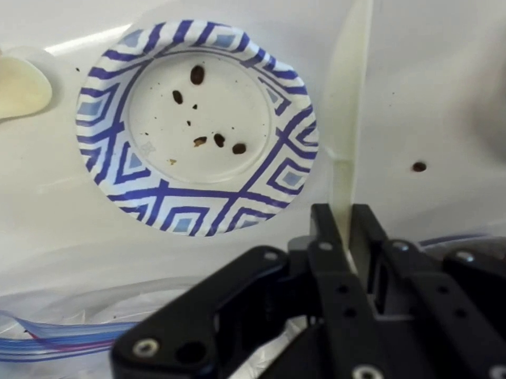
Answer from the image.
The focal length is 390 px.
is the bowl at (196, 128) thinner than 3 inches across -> No
